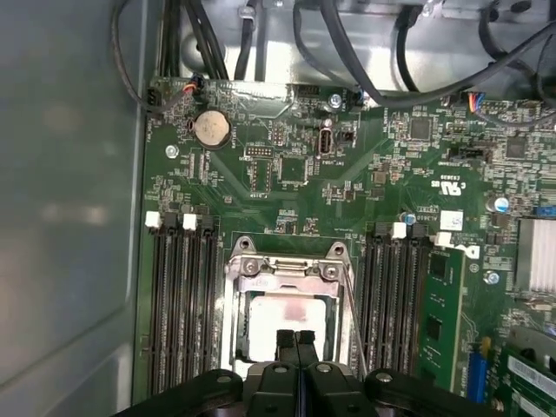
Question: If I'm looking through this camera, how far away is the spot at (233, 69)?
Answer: 0.218 m

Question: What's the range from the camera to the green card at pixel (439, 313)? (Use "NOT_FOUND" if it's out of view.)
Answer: 0.184 m

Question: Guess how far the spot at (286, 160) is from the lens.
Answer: 0.204 m

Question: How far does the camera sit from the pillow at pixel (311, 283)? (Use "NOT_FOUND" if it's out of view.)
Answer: NOT_FOUND

